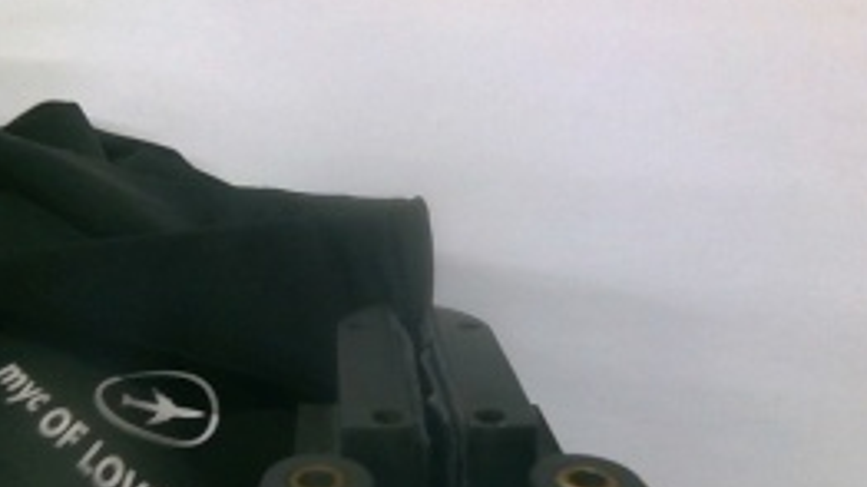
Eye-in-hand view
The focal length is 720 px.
[request] Suppose a robot must pull the plane logo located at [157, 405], not push it, so it lines up with the image centre. Which side of the plane logo should the gripper hold, left or right?
[reply] right
[request] Bucketing x into two bins where bin 0 is the right half, which does the plane logo fall in, column 0 or column 1?
[reply] column 1
